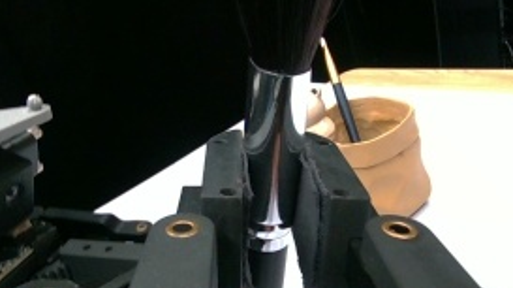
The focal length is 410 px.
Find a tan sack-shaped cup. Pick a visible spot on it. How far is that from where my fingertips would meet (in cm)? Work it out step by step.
Where the fingertips would meet: at (264, 174), depth ≈ 11.2 cm
Tan sack-shaped cup: at (384, 157), depth ≈ 26.2 cm
Forward = object depth - fingertip depth = 26.2 - 11.2 = 15.0 cm
Right of the fingertips ≈ 8.9 cm
Down from the fingertips ≈ -0.2 cm
Total distance = √(forward² + right² + down²) = √(15.0² + 8.9² + (-0.2)²) = 17.4 cm
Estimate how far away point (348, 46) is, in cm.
143.7
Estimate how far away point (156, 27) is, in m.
1.042
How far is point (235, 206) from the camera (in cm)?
7.3
